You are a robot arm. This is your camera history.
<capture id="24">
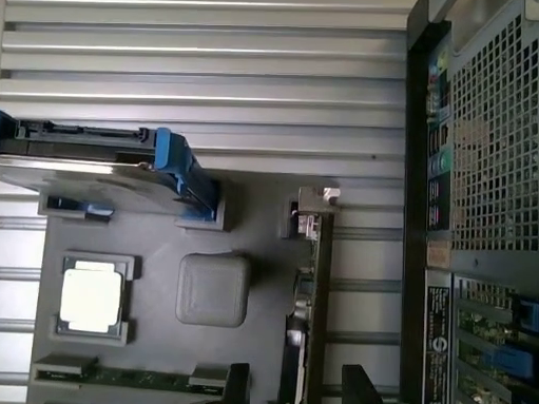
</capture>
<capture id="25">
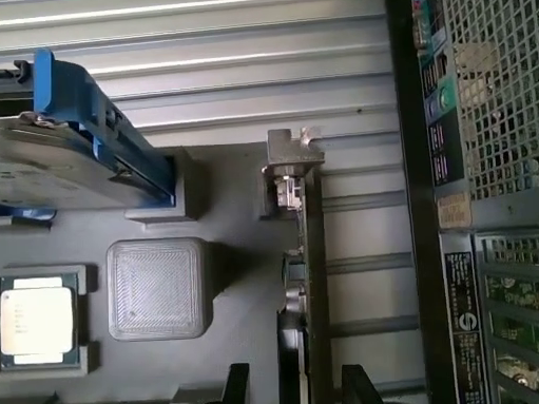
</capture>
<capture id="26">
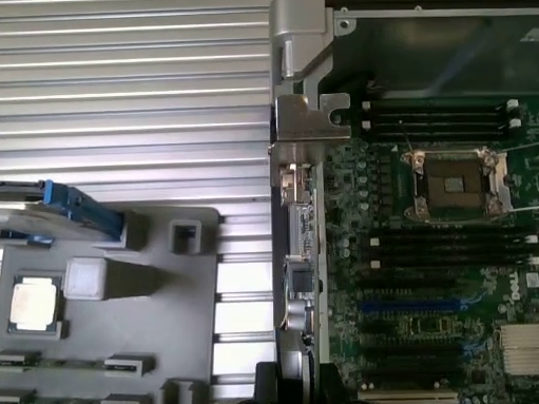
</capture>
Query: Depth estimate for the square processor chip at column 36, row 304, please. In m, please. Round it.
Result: 0.38
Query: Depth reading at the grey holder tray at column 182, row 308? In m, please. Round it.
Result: 0.40
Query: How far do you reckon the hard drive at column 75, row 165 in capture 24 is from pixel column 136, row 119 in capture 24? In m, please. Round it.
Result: 0.17
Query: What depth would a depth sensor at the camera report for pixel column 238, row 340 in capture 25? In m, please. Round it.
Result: 0.25
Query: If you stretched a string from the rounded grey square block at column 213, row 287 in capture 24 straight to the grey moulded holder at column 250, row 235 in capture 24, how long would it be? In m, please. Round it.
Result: 0.14
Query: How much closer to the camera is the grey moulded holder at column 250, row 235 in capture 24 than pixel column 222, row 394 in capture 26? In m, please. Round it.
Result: 0.08
